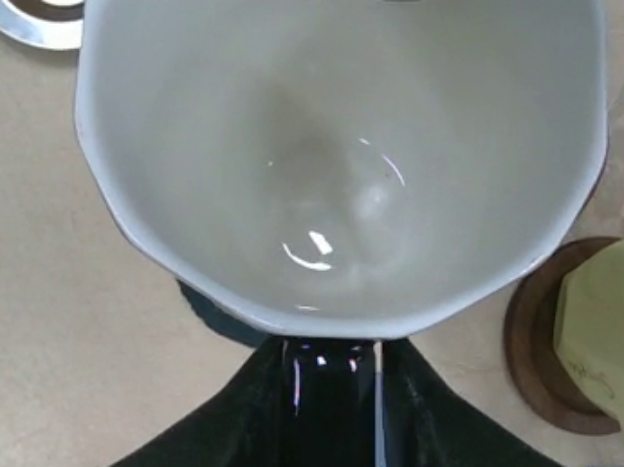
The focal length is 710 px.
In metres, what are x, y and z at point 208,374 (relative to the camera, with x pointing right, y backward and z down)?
(-0.043, -0.296, 0.059)

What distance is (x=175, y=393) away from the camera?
11.60 inches

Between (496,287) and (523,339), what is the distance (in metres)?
0.217

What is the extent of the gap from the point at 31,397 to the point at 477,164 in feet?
0.743

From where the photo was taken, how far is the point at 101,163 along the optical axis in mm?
106

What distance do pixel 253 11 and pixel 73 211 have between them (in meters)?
0.178

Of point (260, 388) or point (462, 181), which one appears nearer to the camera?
point (260, 388)

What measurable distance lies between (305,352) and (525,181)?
0.047 meters

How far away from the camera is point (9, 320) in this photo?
287mm

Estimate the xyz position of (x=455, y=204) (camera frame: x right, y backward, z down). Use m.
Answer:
(0.027, -0.135, -0.005)

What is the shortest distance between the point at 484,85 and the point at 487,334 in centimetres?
19.7

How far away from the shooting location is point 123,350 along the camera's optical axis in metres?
0.292

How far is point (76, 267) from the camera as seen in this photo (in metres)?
0.290

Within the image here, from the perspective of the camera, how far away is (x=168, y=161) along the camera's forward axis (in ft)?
0.414

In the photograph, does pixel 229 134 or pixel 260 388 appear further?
pixel 229 134

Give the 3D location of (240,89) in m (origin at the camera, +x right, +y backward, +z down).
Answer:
(-0.014, -0.144, -0.029)

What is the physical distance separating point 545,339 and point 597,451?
0.062 meters

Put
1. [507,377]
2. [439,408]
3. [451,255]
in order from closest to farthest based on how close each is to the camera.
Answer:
1. [439,408]
2. [451,255]
3. [507,377]

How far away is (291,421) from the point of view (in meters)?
0.112

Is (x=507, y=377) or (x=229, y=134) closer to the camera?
(x=229, y=134)

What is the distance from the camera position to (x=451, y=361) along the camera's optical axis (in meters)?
0.309

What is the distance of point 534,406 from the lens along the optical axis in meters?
0.308

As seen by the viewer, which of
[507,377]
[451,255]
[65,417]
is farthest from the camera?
[507,377]
